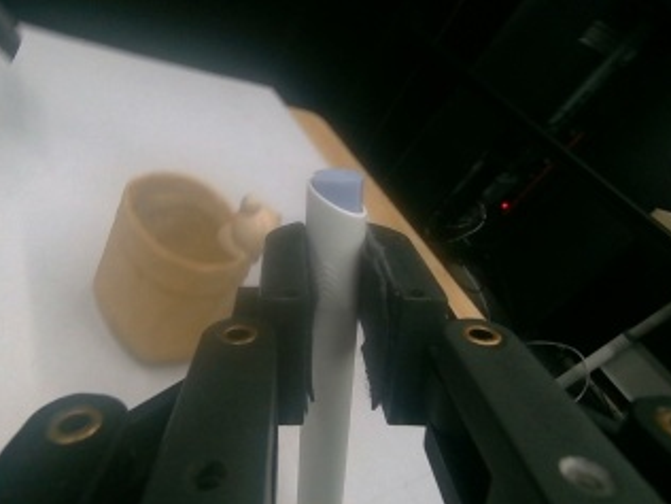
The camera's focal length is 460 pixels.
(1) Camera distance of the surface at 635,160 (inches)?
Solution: 62.6
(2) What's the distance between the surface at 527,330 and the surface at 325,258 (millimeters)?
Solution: 1743
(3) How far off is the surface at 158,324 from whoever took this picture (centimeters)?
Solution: 23.1
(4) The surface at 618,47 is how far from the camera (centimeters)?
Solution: 176.1
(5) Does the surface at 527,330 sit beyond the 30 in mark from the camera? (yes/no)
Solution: yes
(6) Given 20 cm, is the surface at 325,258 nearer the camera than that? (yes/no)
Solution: yes
